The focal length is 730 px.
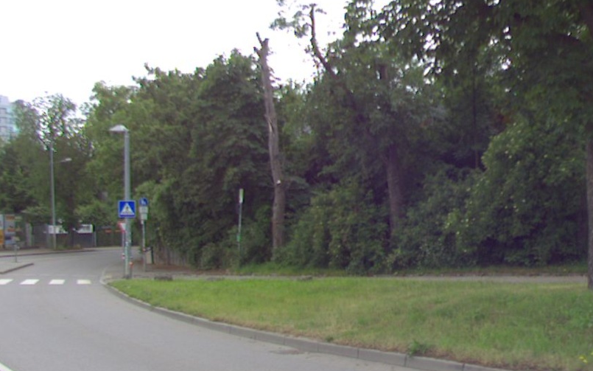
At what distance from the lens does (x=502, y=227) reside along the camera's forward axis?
73.5 ft

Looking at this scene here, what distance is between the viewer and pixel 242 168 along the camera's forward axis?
3114 centimetres

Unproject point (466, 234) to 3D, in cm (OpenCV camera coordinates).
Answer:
(535, 149, 2270)

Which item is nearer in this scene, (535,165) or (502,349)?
(502,349)

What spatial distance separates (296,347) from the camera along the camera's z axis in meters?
11.3

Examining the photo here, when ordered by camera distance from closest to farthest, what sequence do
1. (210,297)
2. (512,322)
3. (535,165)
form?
(512,322), (210,297), (535,165)

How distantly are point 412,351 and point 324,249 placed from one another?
1854cm

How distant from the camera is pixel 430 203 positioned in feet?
81.6

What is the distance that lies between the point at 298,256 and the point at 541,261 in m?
9.99

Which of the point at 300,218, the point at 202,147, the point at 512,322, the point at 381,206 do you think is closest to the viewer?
the point at 512,322

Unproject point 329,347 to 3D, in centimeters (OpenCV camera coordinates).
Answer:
(48, 229, 1063)

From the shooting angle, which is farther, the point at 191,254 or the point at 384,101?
the point at 191,254

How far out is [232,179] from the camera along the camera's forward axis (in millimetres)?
30929

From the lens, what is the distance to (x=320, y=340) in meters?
11.1

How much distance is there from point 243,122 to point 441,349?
23671mm

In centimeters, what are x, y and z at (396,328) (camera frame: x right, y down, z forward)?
(153, 212, 1106)

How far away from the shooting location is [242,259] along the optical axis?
3113cm

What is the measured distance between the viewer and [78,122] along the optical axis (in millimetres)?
73867

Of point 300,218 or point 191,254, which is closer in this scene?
point 300,218

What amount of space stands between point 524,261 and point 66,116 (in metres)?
59.0

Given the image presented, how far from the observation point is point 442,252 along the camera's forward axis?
79.3 ft

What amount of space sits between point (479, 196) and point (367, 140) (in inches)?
244

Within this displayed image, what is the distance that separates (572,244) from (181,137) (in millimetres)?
20475
